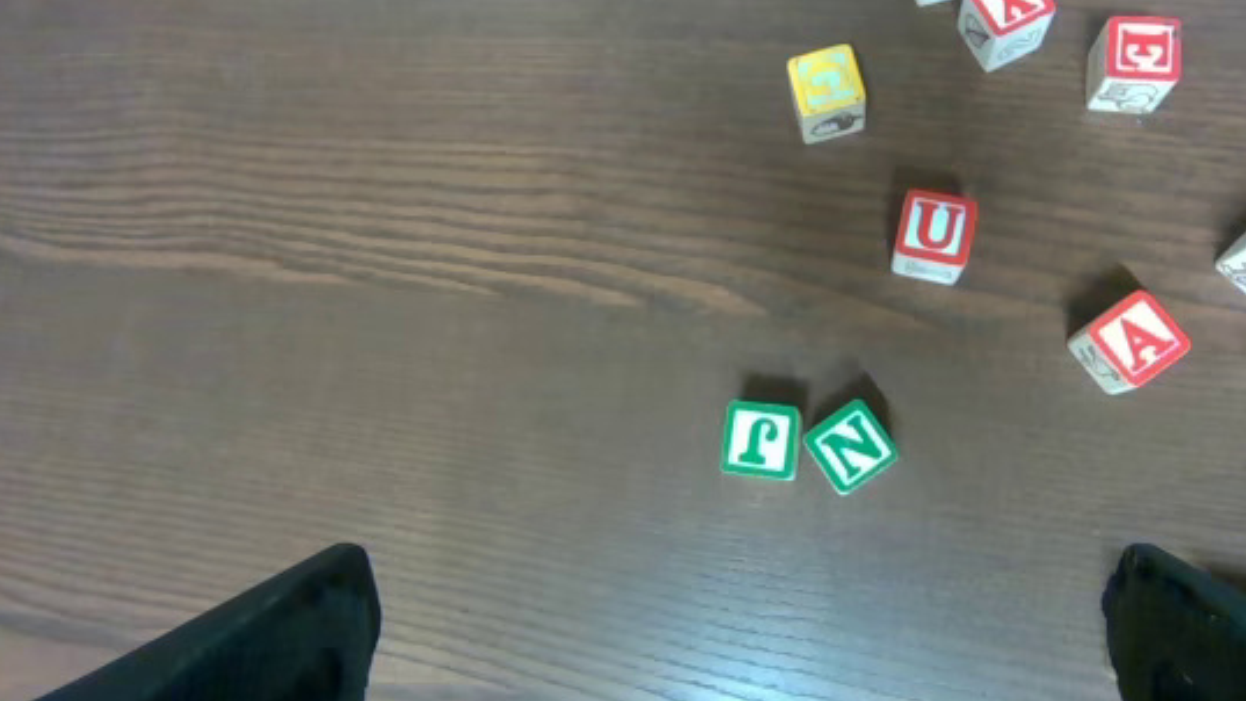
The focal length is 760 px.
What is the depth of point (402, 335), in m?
0.381
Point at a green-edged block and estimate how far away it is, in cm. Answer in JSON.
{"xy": [850, 446], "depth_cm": 30.9}
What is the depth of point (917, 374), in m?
0.340
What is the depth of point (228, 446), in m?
0.383
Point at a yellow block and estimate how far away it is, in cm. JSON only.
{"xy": [824, 70], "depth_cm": 34.4}
